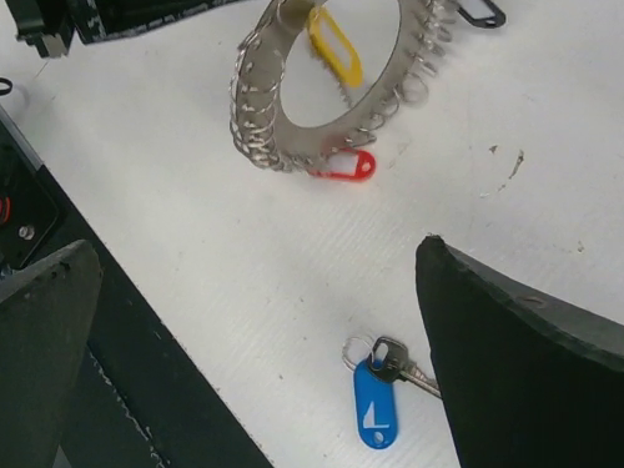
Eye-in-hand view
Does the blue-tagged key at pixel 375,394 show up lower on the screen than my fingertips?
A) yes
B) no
A) yes
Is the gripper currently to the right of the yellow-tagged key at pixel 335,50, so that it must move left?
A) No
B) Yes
A) No
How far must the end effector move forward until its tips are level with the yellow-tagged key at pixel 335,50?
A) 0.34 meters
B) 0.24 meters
B) 0.24 meters
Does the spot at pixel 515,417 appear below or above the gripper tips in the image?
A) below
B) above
A) below
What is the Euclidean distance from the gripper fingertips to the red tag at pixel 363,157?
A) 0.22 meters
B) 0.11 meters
A) 0.22 meters
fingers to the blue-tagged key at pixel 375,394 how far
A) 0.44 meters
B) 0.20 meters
B) 0.20 meters
